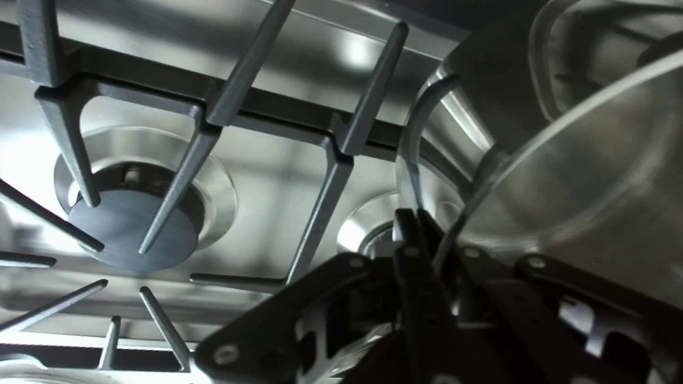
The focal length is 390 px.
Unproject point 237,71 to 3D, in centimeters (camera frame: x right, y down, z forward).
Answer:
(-5.2, -5.9, 19.1)

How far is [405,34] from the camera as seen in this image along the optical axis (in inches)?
7.52

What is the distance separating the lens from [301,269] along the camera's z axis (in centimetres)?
29.2

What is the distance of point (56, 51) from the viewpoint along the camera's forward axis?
0.175m

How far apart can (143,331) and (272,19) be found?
1.055ft

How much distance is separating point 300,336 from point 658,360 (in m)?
0.084

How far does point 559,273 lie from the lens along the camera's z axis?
0.374 ft

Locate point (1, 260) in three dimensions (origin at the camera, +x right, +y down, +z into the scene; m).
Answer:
(-0.217, 0.042, 0.248)

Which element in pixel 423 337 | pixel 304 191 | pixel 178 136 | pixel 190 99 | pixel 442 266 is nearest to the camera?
pixel 423 337

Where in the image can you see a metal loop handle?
(422, 114)

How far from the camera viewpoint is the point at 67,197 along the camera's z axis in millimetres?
299

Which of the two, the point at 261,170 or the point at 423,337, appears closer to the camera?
the point at 423,337

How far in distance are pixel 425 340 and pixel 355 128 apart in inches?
6.14

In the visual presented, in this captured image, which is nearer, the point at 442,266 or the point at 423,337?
the point at 423,337

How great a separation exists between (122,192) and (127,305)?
0.495 ft

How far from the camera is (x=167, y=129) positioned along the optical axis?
287 mm

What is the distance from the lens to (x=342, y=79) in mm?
305

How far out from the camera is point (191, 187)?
308 millimetres
